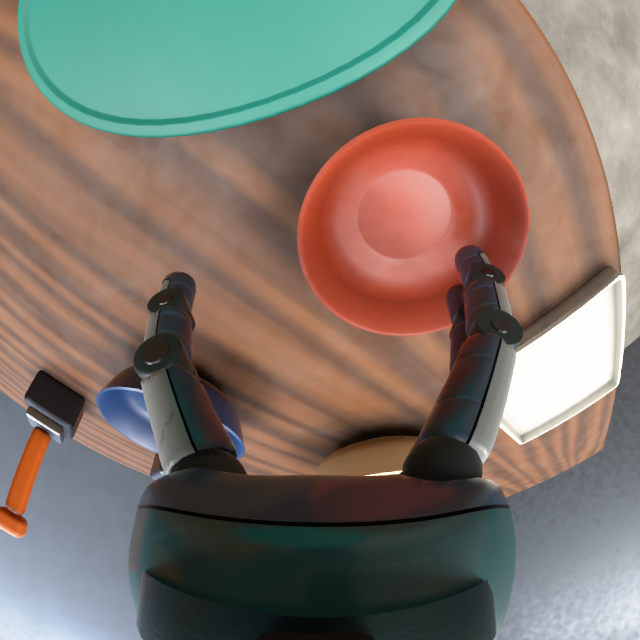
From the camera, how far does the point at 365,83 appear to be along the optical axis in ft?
0.34

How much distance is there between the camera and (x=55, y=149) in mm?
107

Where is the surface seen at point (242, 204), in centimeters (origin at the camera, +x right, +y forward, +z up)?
(-4.2, 14.7, 6.3)

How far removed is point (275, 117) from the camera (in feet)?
0.38

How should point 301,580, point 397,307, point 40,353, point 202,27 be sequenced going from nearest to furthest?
point 301,580
point 202,27
point 397,307
point 40,353

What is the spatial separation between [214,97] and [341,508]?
0.372 ft

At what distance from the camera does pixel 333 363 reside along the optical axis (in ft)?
0.77

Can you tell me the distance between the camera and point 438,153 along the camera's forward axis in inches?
4.50

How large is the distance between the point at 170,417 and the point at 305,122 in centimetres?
13.4

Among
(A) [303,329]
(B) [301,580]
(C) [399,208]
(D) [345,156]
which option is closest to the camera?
(B) [301,580]

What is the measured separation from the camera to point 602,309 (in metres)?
0.19

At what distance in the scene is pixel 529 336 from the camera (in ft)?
0.65

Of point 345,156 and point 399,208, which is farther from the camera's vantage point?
point 399,208

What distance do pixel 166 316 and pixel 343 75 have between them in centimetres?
9.8

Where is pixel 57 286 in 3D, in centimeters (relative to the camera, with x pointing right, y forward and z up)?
(-22.8, 18.0, 2.9)

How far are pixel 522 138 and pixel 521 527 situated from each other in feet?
9.12

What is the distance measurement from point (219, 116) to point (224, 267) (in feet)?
0.35

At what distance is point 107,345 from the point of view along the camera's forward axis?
0.23 m

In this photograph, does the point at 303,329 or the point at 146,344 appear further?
the point at 303,329

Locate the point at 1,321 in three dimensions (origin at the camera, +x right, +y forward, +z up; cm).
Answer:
(-40.5, 21.0, -0.2)

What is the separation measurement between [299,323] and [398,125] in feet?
0.48

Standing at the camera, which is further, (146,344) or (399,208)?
(399,208)

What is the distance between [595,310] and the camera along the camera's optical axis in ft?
0.61
